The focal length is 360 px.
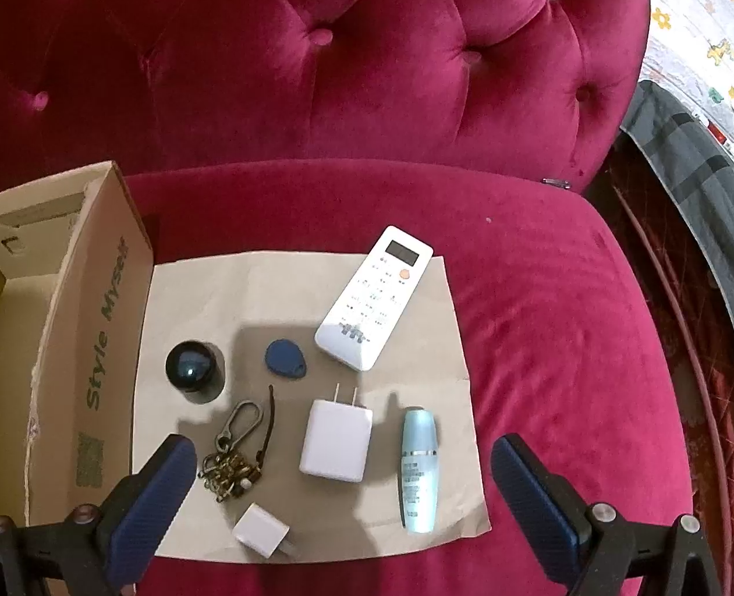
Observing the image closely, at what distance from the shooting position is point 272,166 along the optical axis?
0.384 metres

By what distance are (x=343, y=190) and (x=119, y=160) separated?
291 millimetres

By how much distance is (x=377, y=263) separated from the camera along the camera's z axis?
29.3 centimetres

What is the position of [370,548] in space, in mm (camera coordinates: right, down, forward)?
(5, 168, 199)

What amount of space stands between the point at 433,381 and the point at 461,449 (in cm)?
5.7

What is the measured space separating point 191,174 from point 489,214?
344 millimetres

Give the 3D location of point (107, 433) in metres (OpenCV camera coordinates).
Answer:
(-0.166, 0.084, 0.173)

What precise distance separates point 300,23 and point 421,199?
0.777 ft

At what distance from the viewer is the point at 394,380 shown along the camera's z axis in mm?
264

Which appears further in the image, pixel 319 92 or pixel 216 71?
pixel 319 92

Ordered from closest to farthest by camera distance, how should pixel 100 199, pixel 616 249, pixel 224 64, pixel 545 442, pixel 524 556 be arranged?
pixel 100 199 < pixel 524 556 < pixel 545 442 < pixel 224 64 < pixel 616 249

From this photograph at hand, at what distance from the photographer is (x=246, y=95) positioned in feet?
1.090

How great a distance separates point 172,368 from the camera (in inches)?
8.16

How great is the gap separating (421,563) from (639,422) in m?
0.274

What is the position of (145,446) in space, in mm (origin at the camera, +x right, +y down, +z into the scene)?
(-161, 106, 209)

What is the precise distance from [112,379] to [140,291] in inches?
3.40

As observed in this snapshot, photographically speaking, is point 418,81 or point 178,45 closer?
point 178,45

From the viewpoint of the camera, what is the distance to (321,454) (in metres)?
0.210

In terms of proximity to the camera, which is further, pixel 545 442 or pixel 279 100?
pixel 279 100

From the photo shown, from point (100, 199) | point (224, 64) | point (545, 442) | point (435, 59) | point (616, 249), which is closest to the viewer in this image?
point (100, 199)

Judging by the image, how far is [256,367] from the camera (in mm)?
254

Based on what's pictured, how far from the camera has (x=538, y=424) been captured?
268mm

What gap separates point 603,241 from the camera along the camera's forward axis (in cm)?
40.5
